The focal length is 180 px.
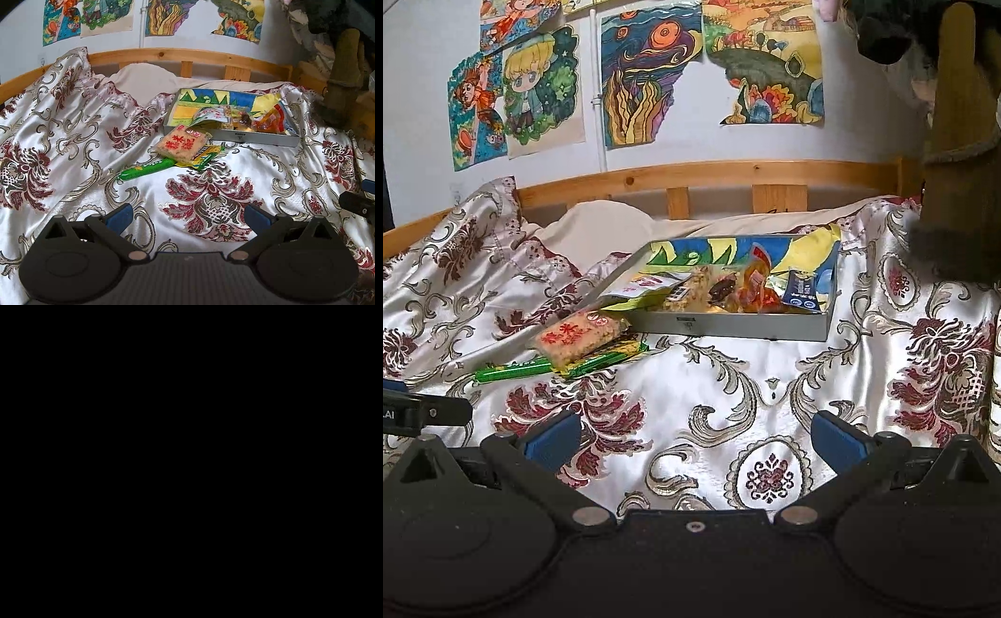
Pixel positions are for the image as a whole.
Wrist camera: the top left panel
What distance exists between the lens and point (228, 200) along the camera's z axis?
0.273 metres

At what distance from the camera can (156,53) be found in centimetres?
58.0

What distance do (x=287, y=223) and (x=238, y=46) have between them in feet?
2.634

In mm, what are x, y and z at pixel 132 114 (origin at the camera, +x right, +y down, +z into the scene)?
(-174, -150, 499)

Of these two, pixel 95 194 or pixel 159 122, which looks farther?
pixel 159 122

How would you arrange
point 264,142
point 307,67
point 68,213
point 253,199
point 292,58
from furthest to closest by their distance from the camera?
point 292,58 → point 307,67 → point 264,142 → point 253,199 → point 68,213

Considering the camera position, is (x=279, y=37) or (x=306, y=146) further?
(x=279, y=37)

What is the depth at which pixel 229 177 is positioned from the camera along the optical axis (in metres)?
0.306

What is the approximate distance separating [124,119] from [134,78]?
0.642ft

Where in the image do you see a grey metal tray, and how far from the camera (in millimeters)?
(257,138), 386 millimeters

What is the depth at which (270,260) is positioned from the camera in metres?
0.052

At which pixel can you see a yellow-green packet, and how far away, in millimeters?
[202, 157], 329 millimeters

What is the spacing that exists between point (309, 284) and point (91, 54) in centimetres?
83.5

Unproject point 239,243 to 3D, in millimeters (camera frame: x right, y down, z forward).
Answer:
(70, 111, 218)

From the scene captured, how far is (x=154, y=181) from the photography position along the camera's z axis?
0.913ft

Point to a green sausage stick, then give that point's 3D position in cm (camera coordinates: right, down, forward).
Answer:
(145, 169), at (-7.6, 1.2, 29.8)

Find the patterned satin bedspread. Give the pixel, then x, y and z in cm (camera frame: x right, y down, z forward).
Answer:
(70,130), at (-30.7, -8.3, 36.8)

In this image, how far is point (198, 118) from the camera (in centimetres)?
37.5

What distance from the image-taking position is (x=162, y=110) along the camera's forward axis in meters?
0.492

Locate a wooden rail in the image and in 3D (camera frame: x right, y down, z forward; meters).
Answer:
[164, 55], at (-0.099, -0.427, 0.587)

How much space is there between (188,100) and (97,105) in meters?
0.296

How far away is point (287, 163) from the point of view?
1.106ft
